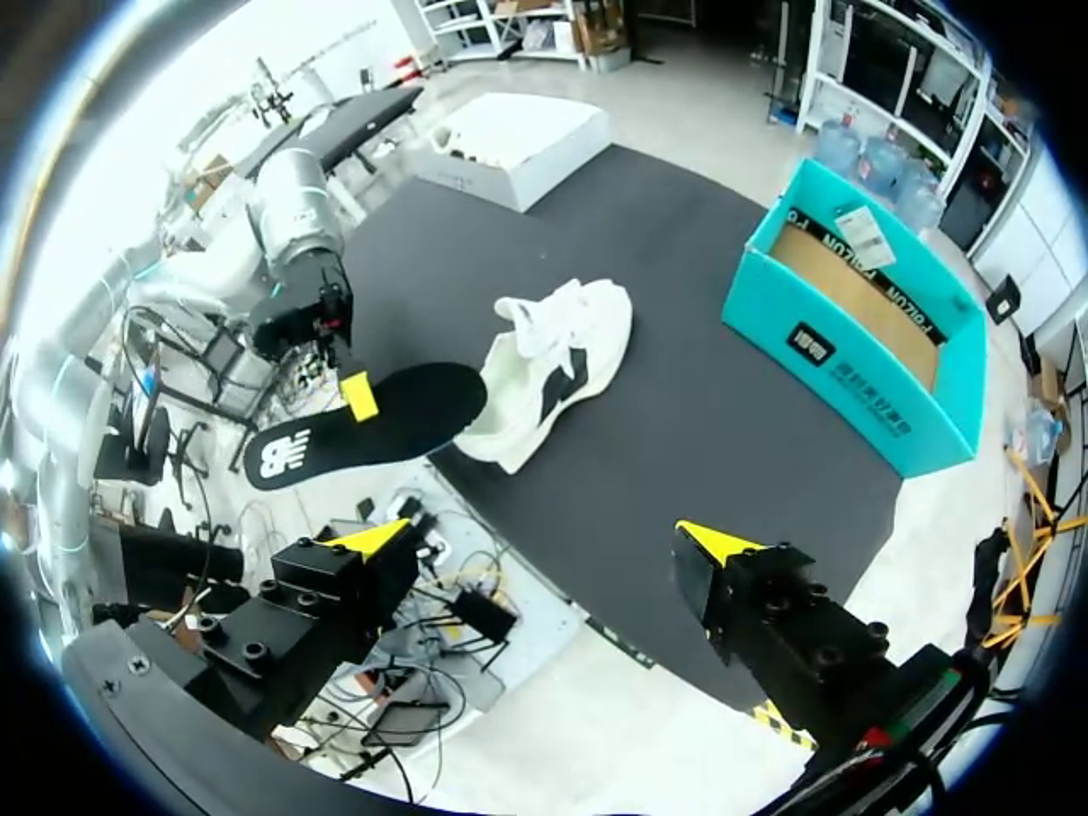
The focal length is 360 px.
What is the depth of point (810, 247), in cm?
46.0
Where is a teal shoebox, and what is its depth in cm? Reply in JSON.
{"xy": [844, 335], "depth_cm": 28.9}
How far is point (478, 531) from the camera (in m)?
1.09
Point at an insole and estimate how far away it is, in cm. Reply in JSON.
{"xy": [429, 403], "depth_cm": 33.6}
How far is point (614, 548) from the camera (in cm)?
40.1
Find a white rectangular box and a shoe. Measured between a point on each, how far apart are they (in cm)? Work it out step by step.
White rectangular box: at (507, 148), depth: about 54.6 cm
Shoe: at (561, 356), depth: about 40.1 cm
Offset across the image: about 42.7 cm
Depth offset = 54.6 - 40.1 = 14.5 cm
Straight-line distance = sqrt(offset across the image^2 + depth offset^2) = sqrt(42.7^2 + 14.5^2) = 45.1 cm
